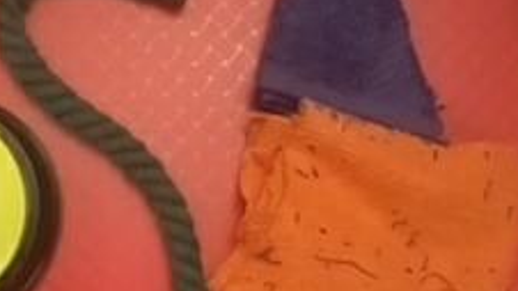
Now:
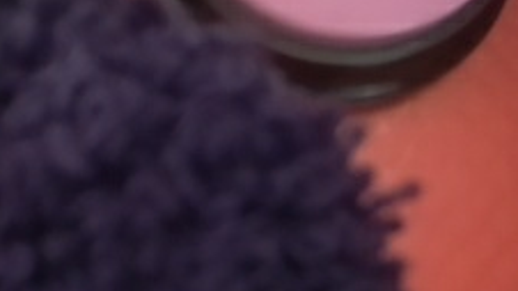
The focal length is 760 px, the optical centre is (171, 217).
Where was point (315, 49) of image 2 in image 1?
out of view
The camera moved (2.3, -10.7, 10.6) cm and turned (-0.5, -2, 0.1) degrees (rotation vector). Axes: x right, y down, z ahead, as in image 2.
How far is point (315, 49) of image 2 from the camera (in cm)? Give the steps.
In image 1: out of view, so can't triangulate
Depth ≈ 15.6 cm
